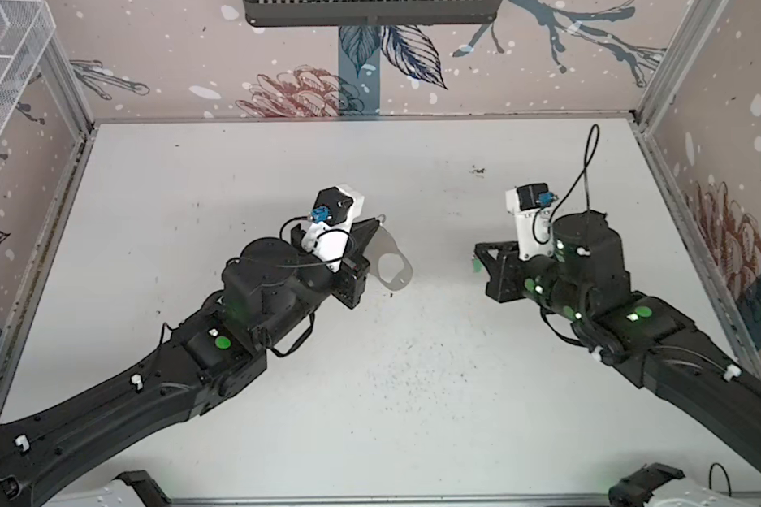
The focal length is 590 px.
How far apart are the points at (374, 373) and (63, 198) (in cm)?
72.4
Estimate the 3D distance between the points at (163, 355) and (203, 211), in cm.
56.8
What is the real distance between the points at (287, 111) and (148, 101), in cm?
29.7
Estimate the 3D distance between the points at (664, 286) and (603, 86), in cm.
44.7
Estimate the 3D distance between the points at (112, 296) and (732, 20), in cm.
116.0
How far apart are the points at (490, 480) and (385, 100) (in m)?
0.745
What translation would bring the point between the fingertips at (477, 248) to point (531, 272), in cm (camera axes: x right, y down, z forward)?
3.7, 1.4, -11.6
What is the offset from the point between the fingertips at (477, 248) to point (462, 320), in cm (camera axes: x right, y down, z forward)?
0.6, 13.4, 12.7
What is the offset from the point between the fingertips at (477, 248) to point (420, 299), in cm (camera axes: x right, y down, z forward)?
-5.9, 10.5, 15.1
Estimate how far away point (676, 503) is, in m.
0.608
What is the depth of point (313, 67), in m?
1.210
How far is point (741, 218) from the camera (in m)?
0.980
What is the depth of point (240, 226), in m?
1.084
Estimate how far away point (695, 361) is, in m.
0.535
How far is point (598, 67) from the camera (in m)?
1.199
